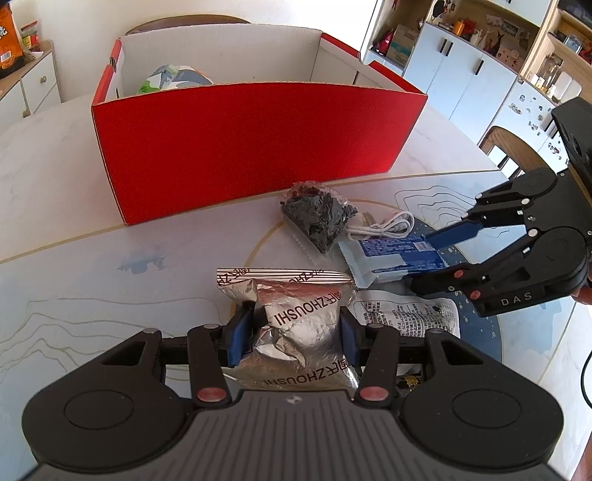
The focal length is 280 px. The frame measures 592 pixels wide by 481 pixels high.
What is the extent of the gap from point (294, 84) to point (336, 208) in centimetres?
10.2

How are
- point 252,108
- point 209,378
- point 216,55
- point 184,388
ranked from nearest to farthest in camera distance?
point 209,378 → point 184,388 → point 252,108 → point 216,55

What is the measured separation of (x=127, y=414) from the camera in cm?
4.6

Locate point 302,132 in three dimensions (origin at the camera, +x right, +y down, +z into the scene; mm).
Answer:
(7, -86, 197)

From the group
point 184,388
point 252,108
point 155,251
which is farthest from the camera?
point 155,251

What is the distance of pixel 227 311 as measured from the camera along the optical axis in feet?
0.57

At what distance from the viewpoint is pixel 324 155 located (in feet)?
0.76

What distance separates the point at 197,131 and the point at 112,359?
0.14 metres

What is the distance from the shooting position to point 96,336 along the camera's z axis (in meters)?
0.14

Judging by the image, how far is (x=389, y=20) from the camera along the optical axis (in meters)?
1.99

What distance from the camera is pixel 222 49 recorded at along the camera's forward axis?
0.915 feet

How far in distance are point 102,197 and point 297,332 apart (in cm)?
20.9

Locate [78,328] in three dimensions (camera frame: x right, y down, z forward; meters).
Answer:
(-0.144, 0.056, 0.139)

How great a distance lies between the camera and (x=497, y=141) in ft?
2.04

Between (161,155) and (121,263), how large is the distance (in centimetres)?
8.4

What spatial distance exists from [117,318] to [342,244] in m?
0.17

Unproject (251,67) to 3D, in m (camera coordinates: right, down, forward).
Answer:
(-0.057, -0.243, 0.319)

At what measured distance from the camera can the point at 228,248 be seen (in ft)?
0.66

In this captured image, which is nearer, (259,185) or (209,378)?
(209,378)

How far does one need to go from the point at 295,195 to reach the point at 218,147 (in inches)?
3.00

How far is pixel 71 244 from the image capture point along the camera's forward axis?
0.562 feet

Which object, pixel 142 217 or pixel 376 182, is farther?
pixel 376 182

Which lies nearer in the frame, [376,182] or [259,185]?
[259,185]
